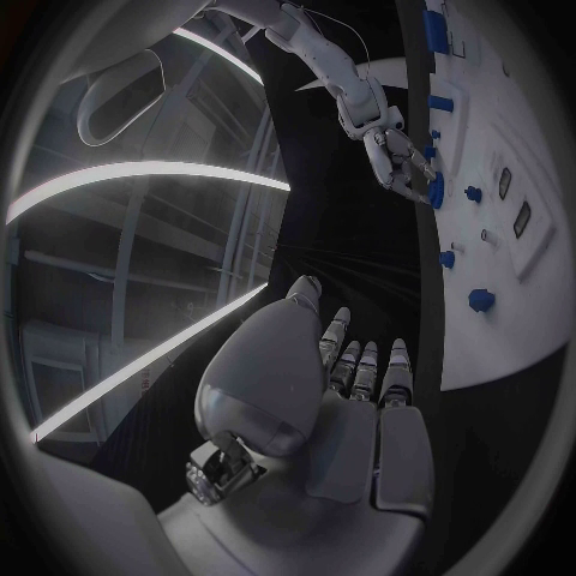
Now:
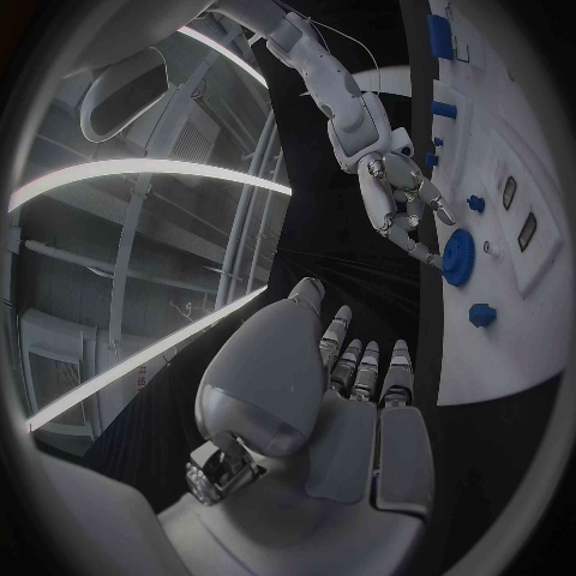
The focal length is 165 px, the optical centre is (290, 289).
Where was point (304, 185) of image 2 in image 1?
[301, 181]
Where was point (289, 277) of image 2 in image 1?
[290, 274]
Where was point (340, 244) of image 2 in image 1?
[339, 238]
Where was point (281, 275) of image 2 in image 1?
[281, 271]
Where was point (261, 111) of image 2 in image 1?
[256, 107]
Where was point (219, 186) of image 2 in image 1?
[216, 185]
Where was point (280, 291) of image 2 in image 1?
[280, 287]
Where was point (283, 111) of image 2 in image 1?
[278, 107]
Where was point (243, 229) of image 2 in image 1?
[241, 227]
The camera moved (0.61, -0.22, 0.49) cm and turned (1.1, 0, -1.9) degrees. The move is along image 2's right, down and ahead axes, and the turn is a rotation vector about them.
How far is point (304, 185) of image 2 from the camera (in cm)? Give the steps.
Match in image 1: (301, 181)
Lens distortion: too large to triangulate
Depth ~ 166.3 cm
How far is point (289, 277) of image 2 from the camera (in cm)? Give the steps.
Match in image 1: (290, 274)
Lens distortion: small
Corrected for the turn = (290, 274) rotated by (-1.1, 0, 1.9) degrees = (290, 277)
Disparity in x = 290 - 289 = 1 px, too small to triangulate
Depth ~ 126.3 cm
